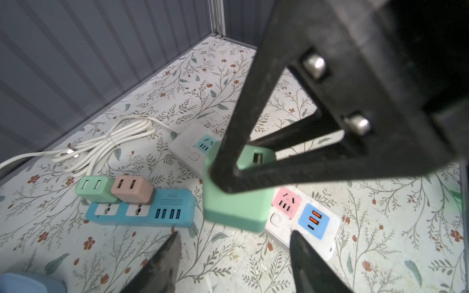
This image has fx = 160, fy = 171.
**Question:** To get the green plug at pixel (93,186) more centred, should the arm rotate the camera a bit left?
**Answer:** Yes

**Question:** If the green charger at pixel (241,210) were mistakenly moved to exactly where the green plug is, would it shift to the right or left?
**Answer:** Left

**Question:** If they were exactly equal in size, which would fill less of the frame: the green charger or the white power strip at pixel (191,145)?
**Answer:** The white power strip

